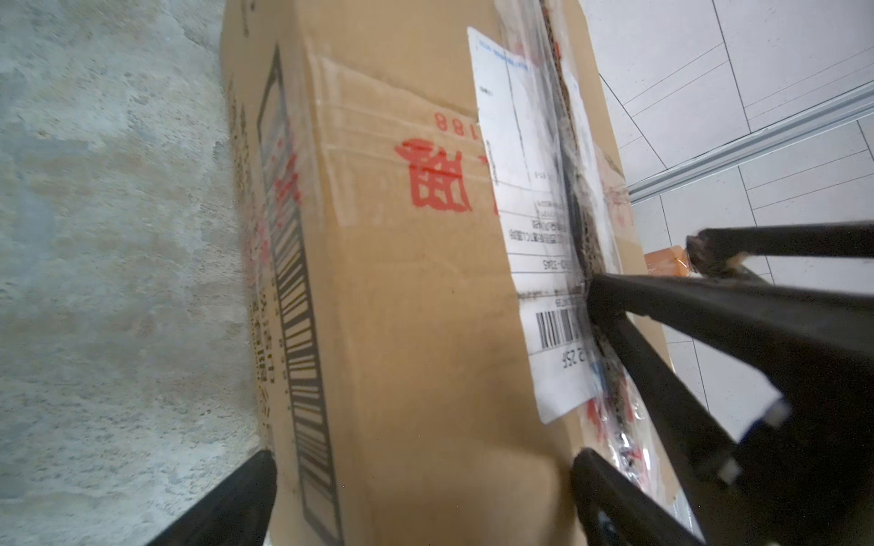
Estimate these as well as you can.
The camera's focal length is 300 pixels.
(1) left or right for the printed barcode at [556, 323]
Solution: My answer: right.
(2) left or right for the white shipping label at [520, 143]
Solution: My answer: right.
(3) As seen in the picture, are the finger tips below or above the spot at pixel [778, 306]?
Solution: In the picture, the finger tips are below the spot at pixel [778, 306].
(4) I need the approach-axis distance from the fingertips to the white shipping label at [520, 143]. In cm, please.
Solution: About 5.1 centimetres.
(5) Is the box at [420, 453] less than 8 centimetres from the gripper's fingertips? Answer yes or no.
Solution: yes
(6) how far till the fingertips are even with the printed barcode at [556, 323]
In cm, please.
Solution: Around 2.1 centimetres to go.
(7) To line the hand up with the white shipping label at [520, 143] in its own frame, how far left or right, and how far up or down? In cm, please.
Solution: It's 3.5 centimetres right and 8.3 centimetres up in the gripper's frame.
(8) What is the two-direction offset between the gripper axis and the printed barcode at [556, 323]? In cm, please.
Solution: The alignment correction needed for the printed barcode at [556, 323] in the gripper's own frame is 4.4 centimetres right and 3.5 centimetres up.
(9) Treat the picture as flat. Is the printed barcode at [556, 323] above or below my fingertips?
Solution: The printed barcode at [556, 323] appears above the fingertips in the picture.
